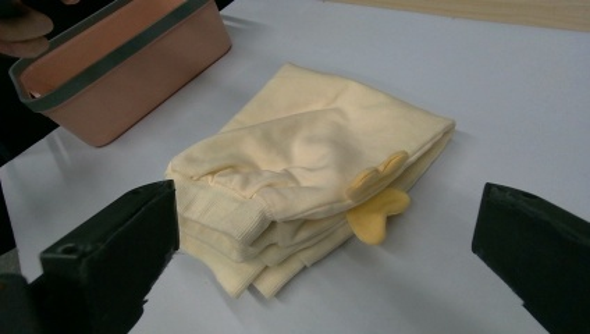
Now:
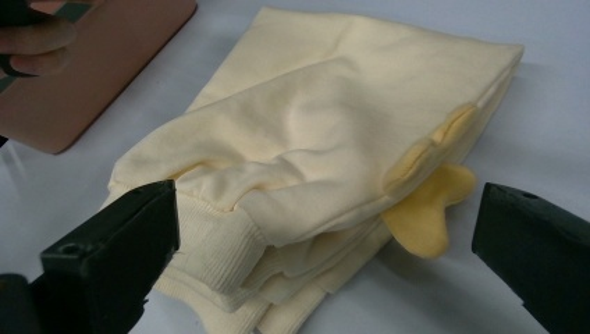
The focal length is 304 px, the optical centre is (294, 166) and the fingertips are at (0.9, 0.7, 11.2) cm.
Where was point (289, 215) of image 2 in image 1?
[288, 202]
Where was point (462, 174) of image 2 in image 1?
[402, 197]
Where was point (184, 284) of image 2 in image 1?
[207, 245]
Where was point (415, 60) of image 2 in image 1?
[385, 119]
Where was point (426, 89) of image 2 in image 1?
[387, 139]
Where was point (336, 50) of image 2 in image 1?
[333, 103]
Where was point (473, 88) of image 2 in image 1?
[416, 143]
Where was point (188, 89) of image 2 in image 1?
[219, 111]
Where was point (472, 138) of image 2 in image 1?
[415, 176]
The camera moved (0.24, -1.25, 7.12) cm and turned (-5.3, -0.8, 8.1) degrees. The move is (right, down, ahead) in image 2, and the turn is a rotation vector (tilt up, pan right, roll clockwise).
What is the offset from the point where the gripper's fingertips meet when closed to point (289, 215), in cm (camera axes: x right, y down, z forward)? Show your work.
Same point in image 1: (288, 202)
Lens distortion: small
Corrected for the turn = (288, 202) rotated by (5.3, 0.8, -8.1) degrees = (295, 174)
Disparity in y = 174 - 215 = -41 px
Pixels from centre = 174 - 166 = 8 px
Depth = (focal length * move down - pixels from centre * move ahead) / disparity = (304 * (-1.25) - 8 * 7.12) / (-41) = (-380 - 56.96) / (-41) = -436.96 / (-41) = 10.7 cm
Right of the camera = (x - centre x) * depth / focal length = (289 - 294) * 10.7 / 304 = -0.2 cm
Down from the camera = (y - centre y) * depth / focal length = (215 - 166) * 10.7 / 304 = 1.7 cm
Offset = (right, down, depth) - fingertips = (-0.2, 1.7, 10.7) - (0.9, 0.7, 11.2) = (-1.1, 1.0, -0.5) cm
Between the fingers? yes
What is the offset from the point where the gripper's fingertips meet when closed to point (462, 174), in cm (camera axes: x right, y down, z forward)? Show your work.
Same point in image 1: (402, 197)
Lens distortion: small
Corrected for the turn = (402, 197) rotated by (5.3, 0.8, -8.1) degrees = (408, 153)
Disparity in x = 408 - 462 = -54 px
Pixels from centre = 408 - 294 = 114 px
Depth = (focal length * move right - pixels from centre * move ahead) / disparity = (304 * 0.24 - 114 * 7.12) / (-54) = (72.96 - 811.68) / (-54) = -738.72 / (-54) = 13.7 cm
Right of the camera = (x - centre x) * depth / focal length = (462 - 294) * 13.7 / 304 = 7.6 cm
Down from the camera = (y - centre y) * depth / focal length = (174 - 166) * 13.7 / 304 = 0.4 cm
Offset = (right, down, depth) - fingertips = (7.6, 0.4, 13.7) - (0.9, 0.7, 11.2) = (6.7, -0.3, 2.5) cm
Between the fingers? no
